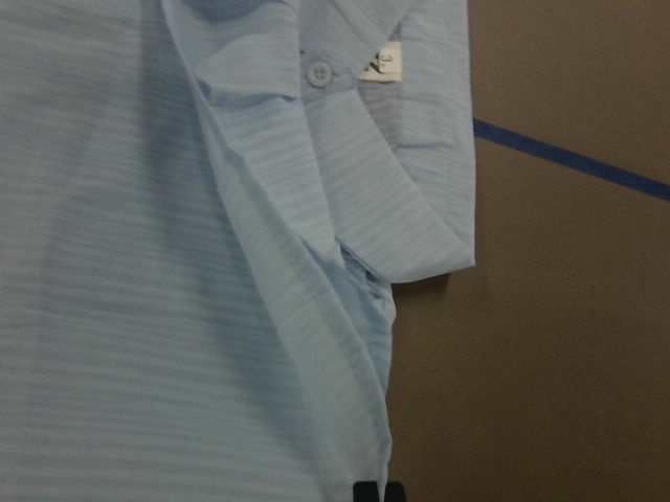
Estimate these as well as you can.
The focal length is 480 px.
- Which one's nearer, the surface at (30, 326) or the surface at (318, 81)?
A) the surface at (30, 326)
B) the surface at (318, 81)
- A) the surface at (30, 326)
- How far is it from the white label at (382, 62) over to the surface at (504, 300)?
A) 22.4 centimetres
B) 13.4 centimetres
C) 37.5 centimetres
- B) 13.4 centimetres
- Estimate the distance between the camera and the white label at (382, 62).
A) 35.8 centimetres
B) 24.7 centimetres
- B) 24.7 centimetres
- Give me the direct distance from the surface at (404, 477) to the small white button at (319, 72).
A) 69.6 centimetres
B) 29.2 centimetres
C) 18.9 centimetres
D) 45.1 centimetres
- C) 18.9 centimetres
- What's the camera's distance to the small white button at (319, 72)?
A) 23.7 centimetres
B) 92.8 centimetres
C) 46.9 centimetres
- A) 23.7 centimetres
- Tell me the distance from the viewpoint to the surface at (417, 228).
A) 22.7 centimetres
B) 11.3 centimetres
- A) 22.7 centimetres
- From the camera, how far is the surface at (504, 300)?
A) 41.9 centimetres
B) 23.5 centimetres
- B) 23.5 centimetres
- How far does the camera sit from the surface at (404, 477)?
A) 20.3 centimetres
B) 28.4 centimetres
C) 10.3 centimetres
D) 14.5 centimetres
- A) 20.3 centimetres
